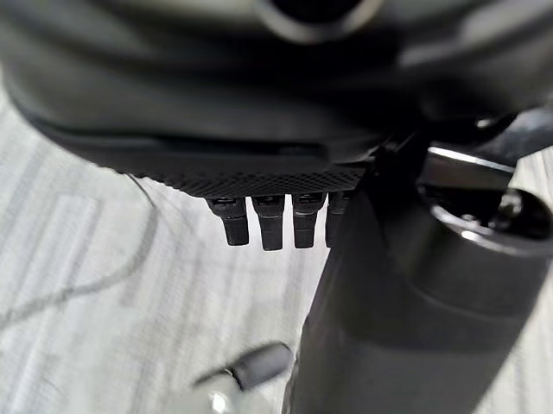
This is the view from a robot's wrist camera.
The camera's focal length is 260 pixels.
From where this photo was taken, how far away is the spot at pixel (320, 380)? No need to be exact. 0.08 m
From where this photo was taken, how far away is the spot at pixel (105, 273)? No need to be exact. 0.60 m
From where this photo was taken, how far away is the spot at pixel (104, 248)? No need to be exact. 0.62 m
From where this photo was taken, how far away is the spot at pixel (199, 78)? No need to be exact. 0.05 m
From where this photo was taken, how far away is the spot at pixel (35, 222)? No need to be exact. 0.63 m
